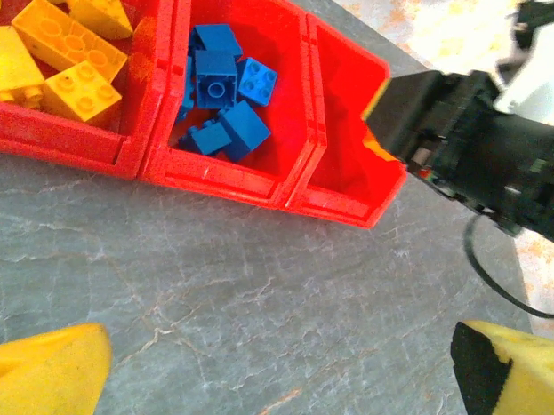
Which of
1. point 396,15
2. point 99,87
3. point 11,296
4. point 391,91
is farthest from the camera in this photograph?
point 396,15

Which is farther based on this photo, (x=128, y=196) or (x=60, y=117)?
(x=128, y=196)

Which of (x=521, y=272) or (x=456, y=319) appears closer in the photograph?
(x=456, y=319)

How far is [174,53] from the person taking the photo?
221 mm

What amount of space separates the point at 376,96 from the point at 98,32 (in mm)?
214

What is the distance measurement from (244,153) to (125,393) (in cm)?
19.6

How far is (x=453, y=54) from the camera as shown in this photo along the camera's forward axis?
0.671 metres

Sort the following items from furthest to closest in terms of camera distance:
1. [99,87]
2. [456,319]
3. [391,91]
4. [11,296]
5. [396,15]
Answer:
[396,15]
[456,319]
[391,91]
[99,87]
[11,296]

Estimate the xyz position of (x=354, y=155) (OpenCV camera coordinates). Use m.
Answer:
(0.087, -0.058, 0.396)

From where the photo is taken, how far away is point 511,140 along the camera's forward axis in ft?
0.641

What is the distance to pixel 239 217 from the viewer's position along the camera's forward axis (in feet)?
1.020

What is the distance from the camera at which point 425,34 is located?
62.1 cm

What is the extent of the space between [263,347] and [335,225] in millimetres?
154

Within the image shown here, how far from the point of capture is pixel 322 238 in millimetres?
365

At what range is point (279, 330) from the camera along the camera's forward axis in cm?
30.2

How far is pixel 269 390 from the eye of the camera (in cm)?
28.1

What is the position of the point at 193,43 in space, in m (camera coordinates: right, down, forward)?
(-0.072, -0.141, 0.300)

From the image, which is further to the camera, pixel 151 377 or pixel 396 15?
pixel 396 15

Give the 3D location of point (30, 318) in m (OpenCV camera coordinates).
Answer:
(-0.145, 0.066, 0.203)

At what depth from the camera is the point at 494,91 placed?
0.204m

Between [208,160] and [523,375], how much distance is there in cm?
22.1

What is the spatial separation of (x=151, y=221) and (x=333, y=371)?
0.214 meters
